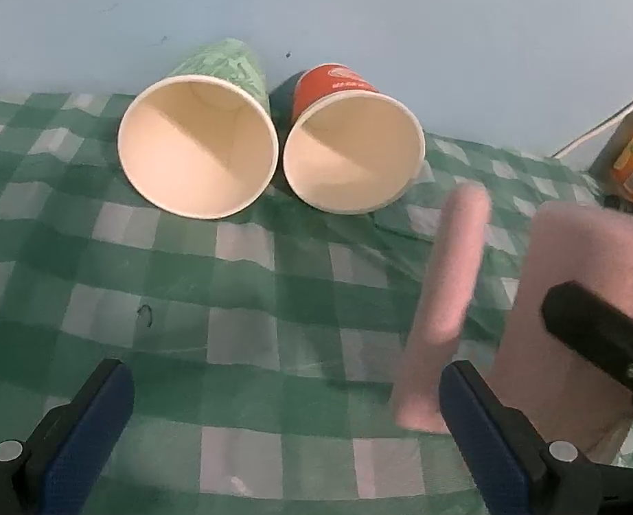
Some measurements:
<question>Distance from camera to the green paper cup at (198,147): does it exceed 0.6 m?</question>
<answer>No</answer>
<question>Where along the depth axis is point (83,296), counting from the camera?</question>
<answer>Approx. 0.183 m</answer>
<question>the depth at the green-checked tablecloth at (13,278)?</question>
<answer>Approx. 0.173 m</answer>
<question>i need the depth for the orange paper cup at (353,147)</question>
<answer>Approx. 0.308 m</answer>
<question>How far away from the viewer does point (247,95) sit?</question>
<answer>Approx. 0.189 m</answer>
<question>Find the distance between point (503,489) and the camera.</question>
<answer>Approx. 0.071 m</answer>
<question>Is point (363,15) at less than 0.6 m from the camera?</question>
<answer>Yes</answer>
